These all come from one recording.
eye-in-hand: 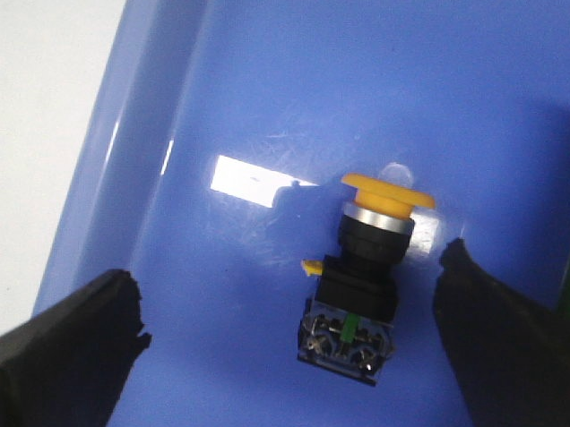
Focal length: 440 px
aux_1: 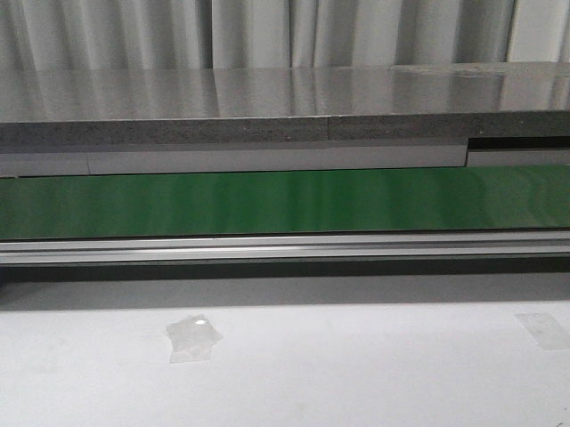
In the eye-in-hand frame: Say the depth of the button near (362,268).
Measured from the camera, the button near (362,268) is 6.7 inches away.

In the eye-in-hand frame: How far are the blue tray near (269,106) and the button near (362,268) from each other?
The real-world distance between the blue tray near (269,106) and the button near (362,268) is approximately 3.3 inches.

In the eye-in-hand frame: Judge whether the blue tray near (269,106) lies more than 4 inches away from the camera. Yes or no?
Yes.

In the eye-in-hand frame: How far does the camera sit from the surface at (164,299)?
The surface at (164,299) lies at roughly 8.1 inches from the camera.

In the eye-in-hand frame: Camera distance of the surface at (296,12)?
The surface at (296,12) has a depth from the camera of 7.7 inches.

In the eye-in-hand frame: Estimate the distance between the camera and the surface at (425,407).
The estimated depth of the surface at (425,407) from the camera is 7.8 inches.

